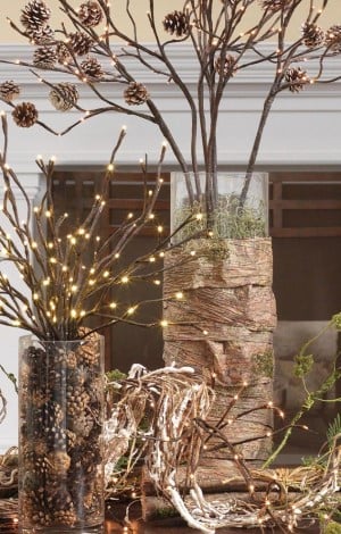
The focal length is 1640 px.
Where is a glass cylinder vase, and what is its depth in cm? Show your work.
Position in the image: (60, 434)
Edge pixels: (60, 341), (60, 532)
Apparent span = 532 - 341 = 191 px
True span ≈ 26.4 cm
Distance = focal length * true span / apparent span = 1640 * 26.4 / 191 = 226.7 cm
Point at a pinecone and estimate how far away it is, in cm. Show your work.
Position in the image: (76, 401)
Edge pixels: (76, 388), (77, 416)
Apparent span = sqrt((77 - 76)^2 + (416 - 388)^2) = 28 px
True span ≈ 3.9 cm
Distance = focal length * true span / apparent span = 1640 * 3.9 / 28 = 228.4 cm
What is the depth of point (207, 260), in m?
2.599
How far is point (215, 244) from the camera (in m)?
2.596
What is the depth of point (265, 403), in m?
2.590
